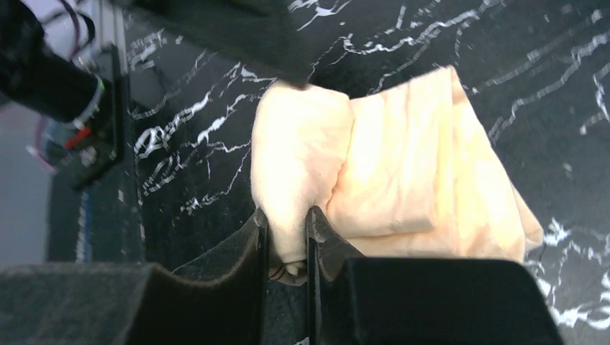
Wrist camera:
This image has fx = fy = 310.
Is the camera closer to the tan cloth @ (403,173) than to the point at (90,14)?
Yes.
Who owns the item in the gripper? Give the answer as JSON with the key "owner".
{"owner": "can't tell from the photo"}
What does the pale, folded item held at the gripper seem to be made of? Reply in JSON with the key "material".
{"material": "fabric"}
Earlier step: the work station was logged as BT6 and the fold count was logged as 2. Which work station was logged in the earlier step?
Work station BT6
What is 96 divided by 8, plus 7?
96 divided by 8, plus 7, is 19.
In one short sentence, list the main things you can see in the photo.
I can see a folded piece of cloth, a dark surface with white veins, black gripper fingers and some blurry dark equipment at the left.
